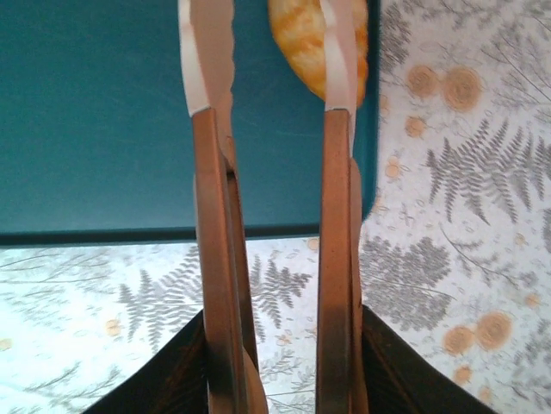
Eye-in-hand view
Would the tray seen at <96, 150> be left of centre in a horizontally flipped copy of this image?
no
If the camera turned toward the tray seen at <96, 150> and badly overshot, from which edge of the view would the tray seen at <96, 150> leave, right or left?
right
